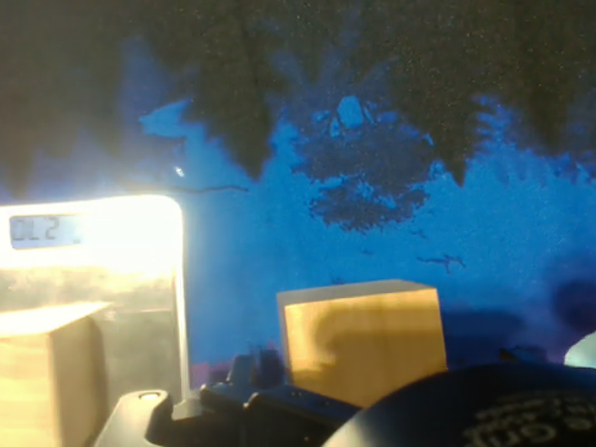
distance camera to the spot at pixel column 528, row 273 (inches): 11
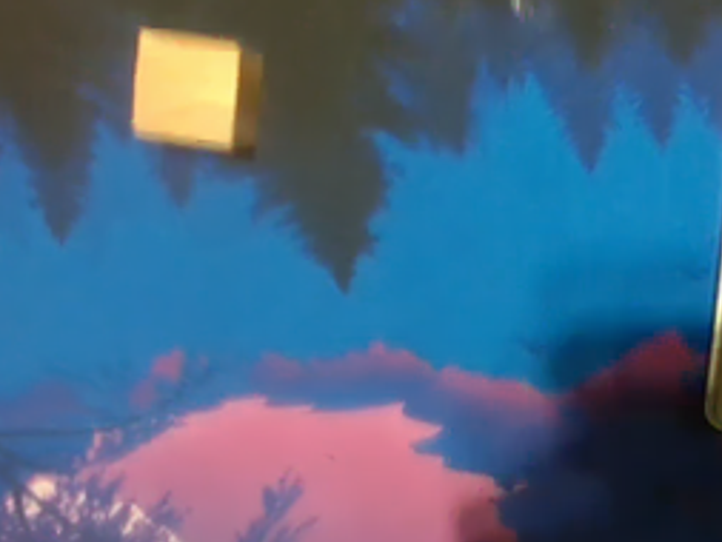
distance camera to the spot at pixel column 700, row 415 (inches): 16
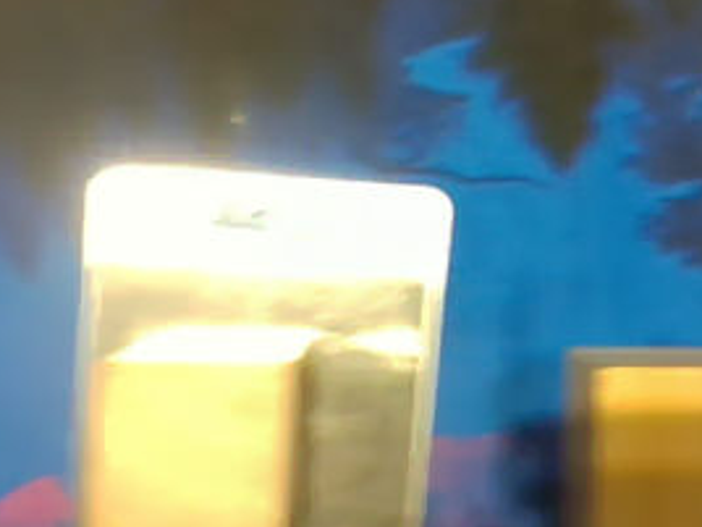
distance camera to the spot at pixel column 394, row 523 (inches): 14
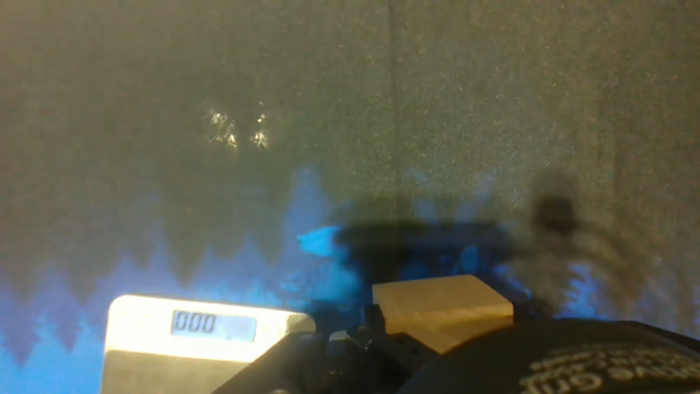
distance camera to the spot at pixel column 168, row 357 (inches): 10
